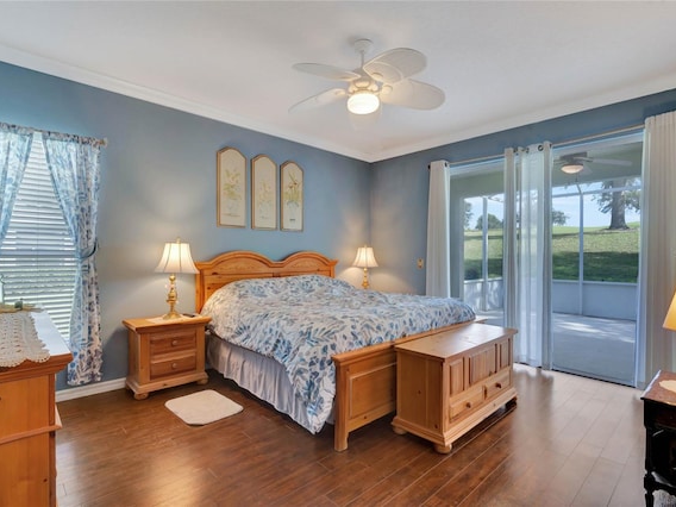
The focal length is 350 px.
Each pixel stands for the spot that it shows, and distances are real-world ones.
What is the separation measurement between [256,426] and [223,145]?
298 centimetres

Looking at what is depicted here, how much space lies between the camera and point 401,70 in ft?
7.34

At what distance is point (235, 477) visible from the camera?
202 centimetres

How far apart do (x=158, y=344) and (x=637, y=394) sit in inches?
171

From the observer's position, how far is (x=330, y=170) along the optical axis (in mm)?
5245

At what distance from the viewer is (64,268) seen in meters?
3.04

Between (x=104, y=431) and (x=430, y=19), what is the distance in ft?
12.0

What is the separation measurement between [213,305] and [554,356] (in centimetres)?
406

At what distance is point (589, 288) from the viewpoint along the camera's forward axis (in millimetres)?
6879

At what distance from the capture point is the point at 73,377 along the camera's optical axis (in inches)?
119

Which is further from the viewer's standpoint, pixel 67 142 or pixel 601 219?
pixel 601 219

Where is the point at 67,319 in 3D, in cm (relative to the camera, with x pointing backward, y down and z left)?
(-304, 57, 233)

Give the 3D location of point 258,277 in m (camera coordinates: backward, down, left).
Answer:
(-4.26, 0.29, 0.95)

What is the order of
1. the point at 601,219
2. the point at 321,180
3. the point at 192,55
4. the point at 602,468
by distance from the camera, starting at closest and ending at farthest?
1. the point at 602,468
2. the point at 192,55
3. the point at 321,180
4. the point at 601,219

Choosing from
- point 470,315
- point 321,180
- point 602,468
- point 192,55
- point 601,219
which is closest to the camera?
point 602,468

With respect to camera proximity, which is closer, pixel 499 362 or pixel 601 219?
pixel 499 362

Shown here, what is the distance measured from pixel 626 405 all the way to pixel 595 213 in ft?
13.6

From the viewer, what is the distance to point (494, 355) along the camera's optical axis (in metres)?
2.82

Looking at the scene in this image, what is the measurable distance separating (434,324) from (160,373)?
97.7 inches

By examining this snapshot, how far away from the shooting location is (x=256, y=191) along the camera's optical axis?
171 inches

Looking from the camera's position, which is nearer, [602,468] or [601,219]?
[602,468]

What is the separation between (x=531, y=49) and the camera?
2.77 metres

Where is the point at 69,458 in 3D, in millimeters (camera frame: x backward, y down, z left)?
(-2163, 1258, 1647)
